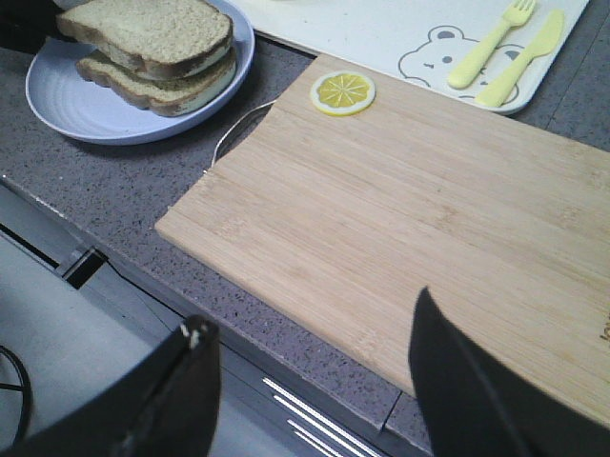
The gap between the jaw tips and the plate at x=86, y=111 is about 0.429 m.
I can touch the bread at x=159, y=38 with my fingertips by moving 0.136 m left, 0.073 m up and 0.362 m forward.
